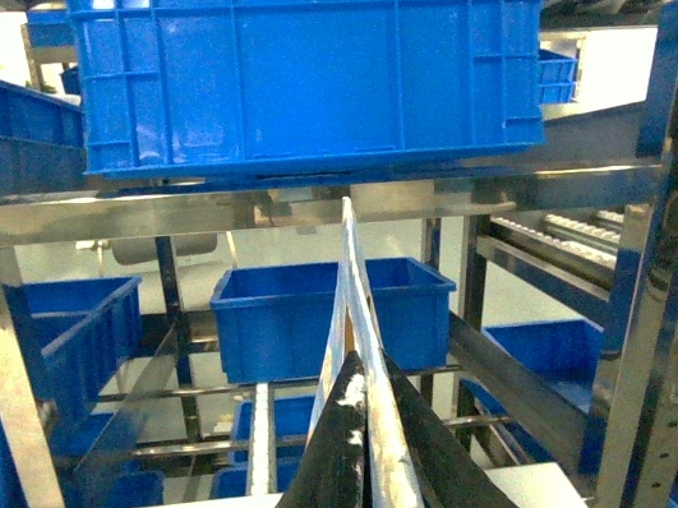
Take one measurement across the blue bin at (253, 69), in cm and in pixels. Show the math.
True size ~ 38.7 cm
Edges: (81, 75), (538, 61)
Apparent size = sqrt((538 - 81)**2 + (75 - 61)**2) = 457 px
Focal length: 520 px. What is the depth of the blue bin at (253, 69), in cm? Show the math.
Depth = focal length * true size / apparent size = 520 * 38.7 / 457 = 44.0 cm
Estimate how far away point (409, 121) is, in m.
0.437
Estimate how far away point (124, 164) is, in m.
0.427
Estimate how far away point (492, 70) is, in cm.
43.9
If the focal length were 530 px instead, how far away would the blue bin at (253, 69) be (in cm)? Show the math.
Depth = focal length * true size / apparent size = 530 * 38.7 / 457 = 44.9 cm
